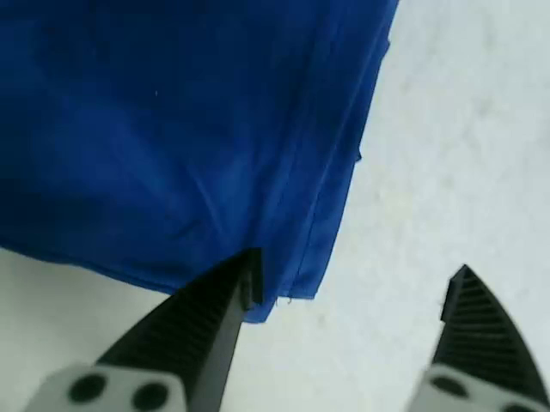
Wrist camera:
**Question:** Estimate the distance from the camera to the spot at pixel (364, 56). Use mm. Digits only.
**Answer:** 152

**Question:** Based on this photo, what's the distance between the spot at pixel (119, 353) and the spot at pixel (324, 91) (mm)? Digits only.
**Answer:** 119

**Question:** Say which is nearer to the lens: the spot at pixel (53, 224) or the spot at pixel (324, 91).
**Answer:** spot at pixel (324, 91)

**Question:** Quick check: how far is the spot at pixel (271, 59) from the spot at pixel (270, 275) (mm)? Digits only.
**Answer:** 98

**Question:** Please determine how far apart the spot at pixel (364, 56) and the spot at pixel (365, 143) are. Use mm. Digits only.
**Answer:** 35

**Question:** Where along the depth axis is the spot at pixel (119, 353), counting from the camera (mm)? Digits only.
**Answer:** 84

